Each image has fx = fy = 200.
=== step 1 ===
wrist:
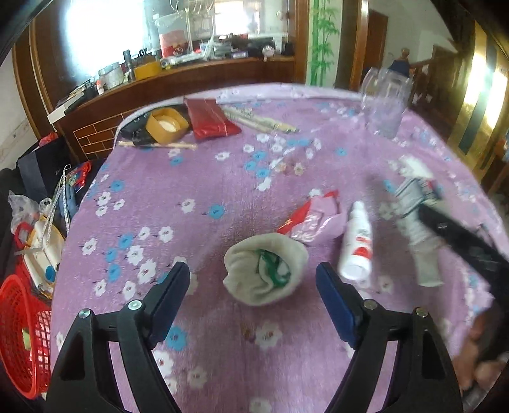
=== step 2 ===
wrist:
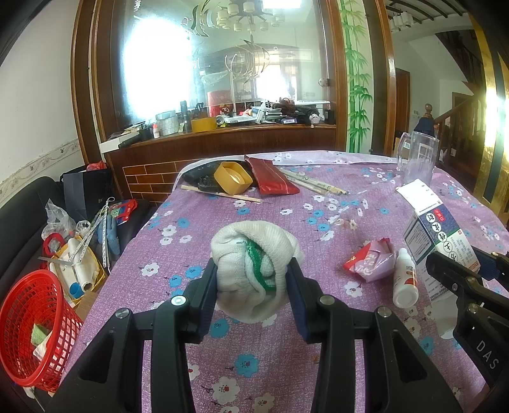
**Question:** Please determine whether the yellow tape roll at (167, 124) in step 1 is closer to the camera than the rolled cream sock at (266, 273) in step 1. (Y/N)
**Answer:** N

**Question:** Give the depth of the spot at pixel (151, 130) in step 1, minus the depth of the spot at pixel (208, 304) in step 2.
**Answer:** 7.9 inches

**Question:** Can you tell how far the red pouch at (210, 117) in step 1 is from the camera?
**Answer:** 12.7 inches

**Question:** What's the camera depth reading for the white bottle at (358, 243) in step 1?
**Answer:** 6.1 inches

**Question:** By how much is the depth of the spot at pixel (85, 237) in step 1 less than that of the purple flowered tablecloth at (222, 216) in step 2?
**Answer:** 5.3 inches

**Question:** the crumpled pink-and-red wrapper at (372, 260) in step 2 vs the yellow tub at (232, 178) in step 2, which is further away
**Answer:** the yellow tub

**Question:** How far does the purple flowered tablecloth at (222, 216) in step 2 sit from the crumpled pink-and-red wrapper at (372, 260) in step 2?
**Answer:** 9.4 inches

